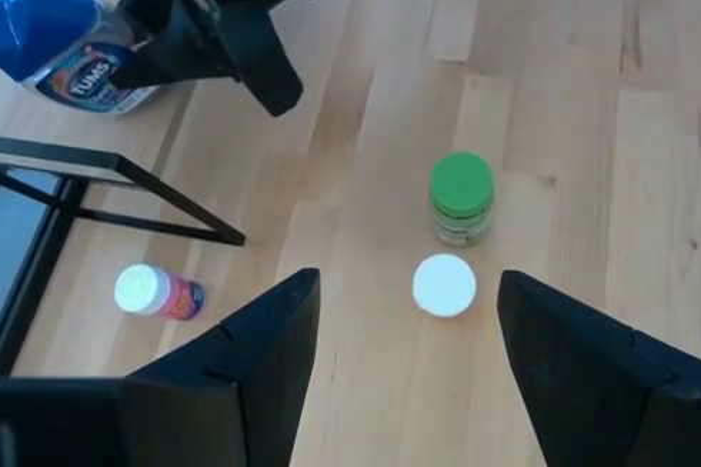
> To bring the white cap at 443,279 horizontally closer to the blue-capped bottle at 56,37, is moving it leftward in the image the wrong way?
no
> Scanning the picture left to right like English text, which would you reach first, the white cap at 443,279 or the blue-capped bottle at 56,37?
the blue-capped bottle
